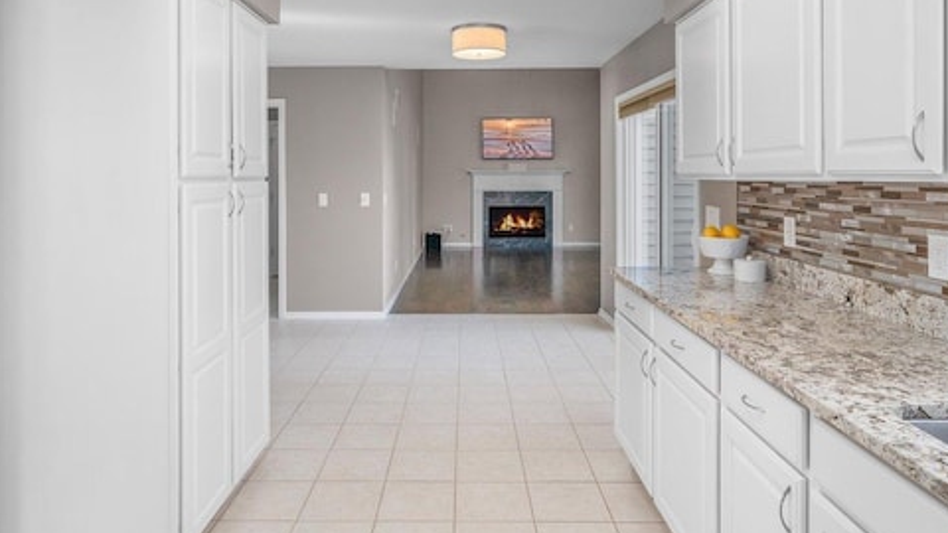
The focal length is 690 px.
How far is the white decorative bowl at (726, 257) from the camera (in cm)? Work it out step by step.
Edge pixels: (699, 247), (748, 247)
True size ≈ 21.7 cm
Size in pixels = 748 − 699 = 49 px
Depth = focal length × true size ÷ size in pixels = 690 × 21.7 ÷ 49 = 305.6 cm
